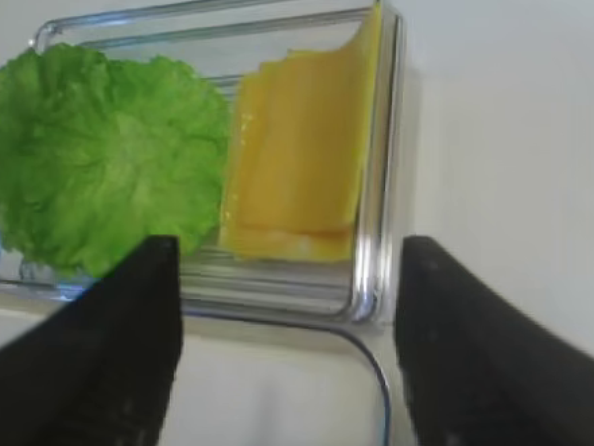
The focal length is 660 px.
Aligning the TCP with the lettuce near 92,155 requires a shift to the left.
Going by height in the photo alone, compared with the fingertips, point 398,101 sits higher.
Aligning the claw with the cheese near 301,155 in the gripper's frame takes 1 centimetre right and 4 centimetres down.
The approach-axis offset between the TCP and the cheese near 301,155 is 16 centimetres.
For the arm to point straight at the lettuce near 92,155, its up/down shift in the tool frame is 6 centimetres down.
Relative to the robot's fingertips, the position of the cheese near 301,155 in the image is higher.
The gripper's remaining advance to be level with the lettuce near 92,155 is 21 centimetres.
